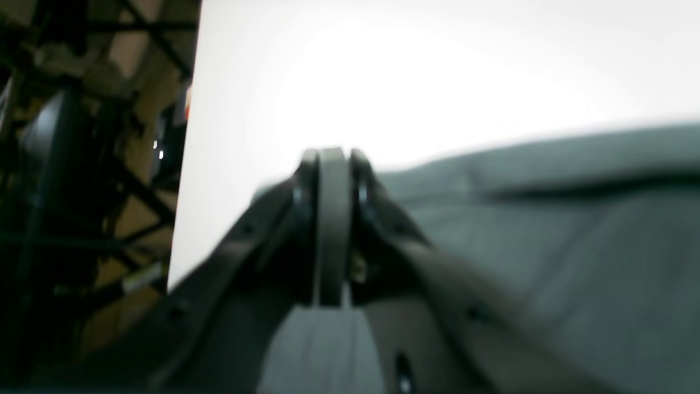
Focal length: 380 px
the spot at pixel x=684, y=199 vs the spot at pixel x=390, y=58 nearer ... The spot at pixel x=684, y=199
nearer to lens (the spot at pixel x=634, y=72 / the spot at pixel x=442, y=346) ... The spot at pixel x=442, y=346
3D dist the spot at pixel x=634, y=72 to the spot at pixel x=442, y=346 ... 5.7 inches
